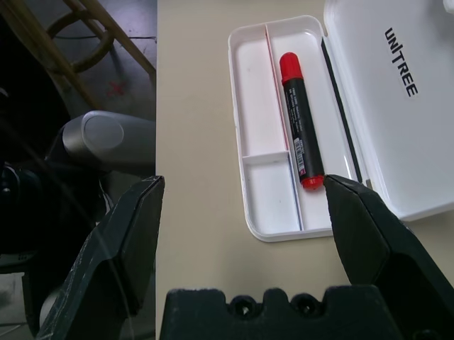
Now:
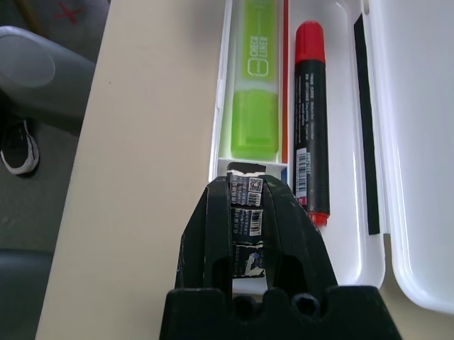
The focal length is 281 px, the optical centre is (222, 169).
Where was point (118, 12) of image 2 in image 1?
[162, 83]
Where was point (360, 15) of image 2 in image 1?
[322, 38]
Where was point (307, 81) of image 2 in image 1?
[291, 93]
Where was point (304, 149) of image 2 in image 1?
[297, 138]
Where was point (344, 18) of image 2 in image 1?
[314, 41]
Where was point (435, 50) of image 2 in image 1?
[371, 50]
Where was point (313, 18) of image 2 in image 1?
[289, 49]
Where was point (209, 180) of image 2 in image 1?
[240, 172]
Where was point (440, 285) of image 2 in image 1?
[403, 201]
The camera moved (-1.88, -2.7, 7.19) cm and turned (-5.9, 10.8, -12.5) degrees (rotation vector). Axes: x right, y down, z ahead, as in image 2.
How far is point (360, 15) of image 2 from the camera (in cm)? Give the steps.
In image 1: (322, 38)
Lens distortion: small
Corrected for the turn = (322, 38) rotated by (5.9, -10.8, 12.5) degrees = (298, 29)
Shift in x = 298 − 360 = -62 px
Pixels from centre = 298 − 222 = 76 px
Depth = (focal length × move right − pixels from centre × move ahead) ÷ shift = (281 × (-1.88) − 76 × 7.19) ÷ (-62) = (-528.28 − 546.44) ÷ (-62) = -1074.72 ÷ (-62) = 17.3 cm
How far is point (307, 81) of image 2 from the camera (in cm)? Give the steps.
In image 1: (291, 93)
Lens distortion: small
Corrected for the turn = (291, 93) rotated by (5.9, -10.8, 12.5) degrees = (256, 75)
Shift in x = 256 − 307 = -51 px
Pixels from centre = 256 − 222 = 34 px
Depth = (focal length × move right − pixels from centre × move ahead) ÷ shift = (281 × (-1.88) − 34 × 7.19) ÷ (-51) = (-528.28 − 244.46) ÷ (-51) = -772.74 ÷ (-51) = 15.2 cm
